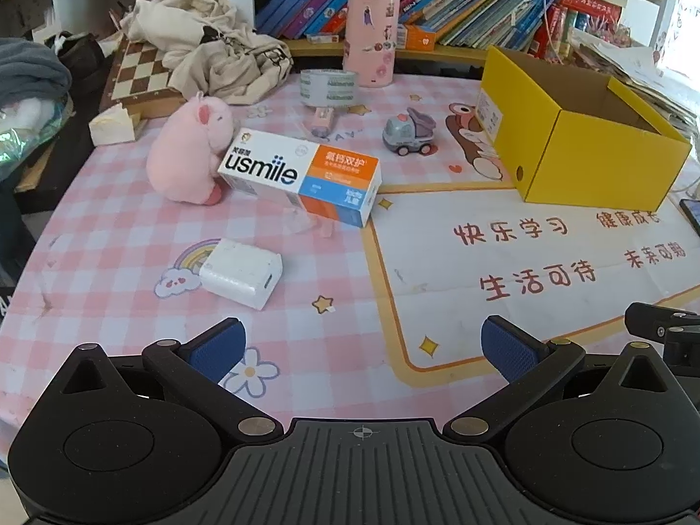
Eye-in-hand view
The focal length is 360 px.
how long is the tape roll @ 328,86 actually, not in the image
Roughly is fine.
0.08 m
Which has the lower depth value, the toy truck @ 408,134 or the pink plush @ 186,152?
The pink plush
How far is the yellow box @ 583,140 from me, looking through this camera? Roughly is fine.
0.32 m
